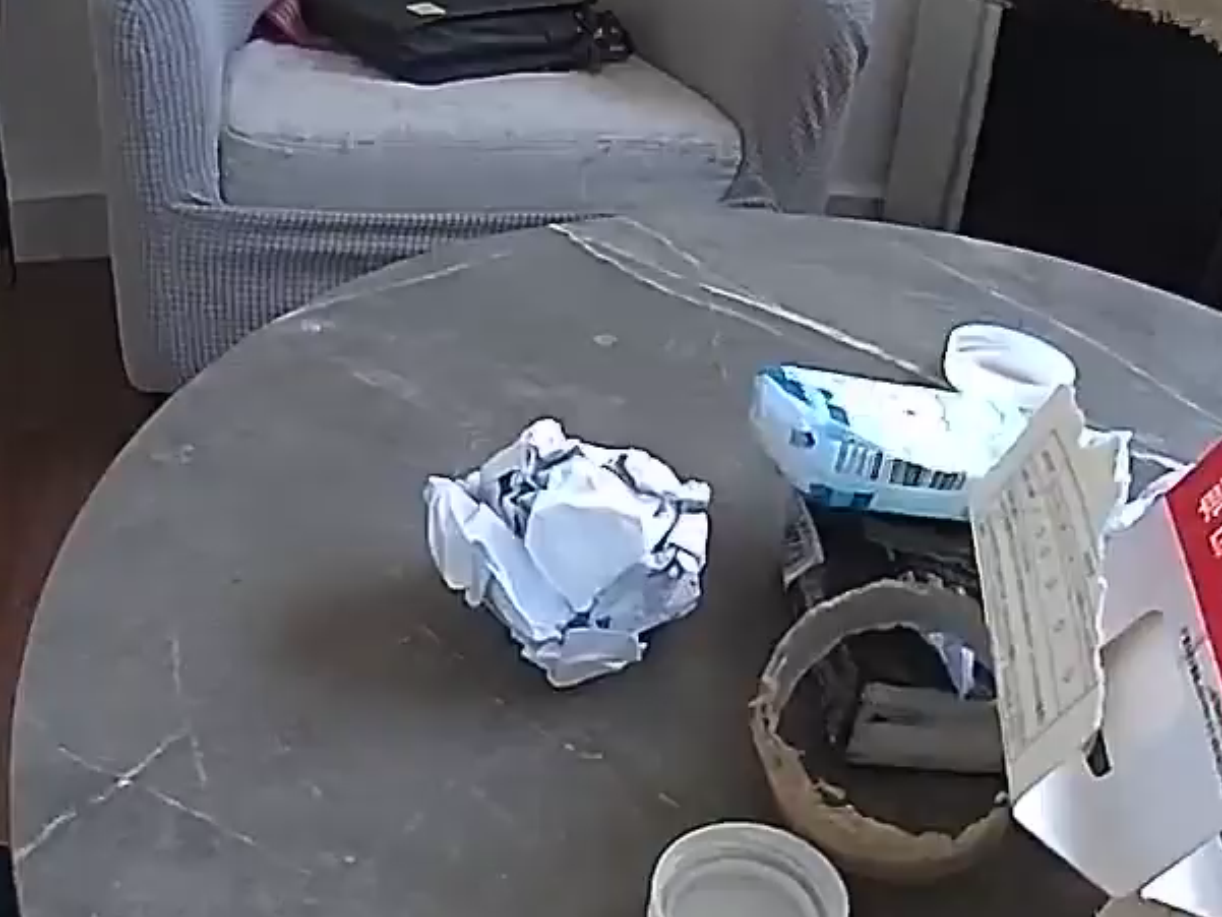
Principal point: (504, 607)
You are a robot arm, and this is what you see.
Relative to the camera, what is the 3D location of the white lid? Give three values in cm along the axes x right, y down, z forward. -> [3.9, 5.1, 19.1]
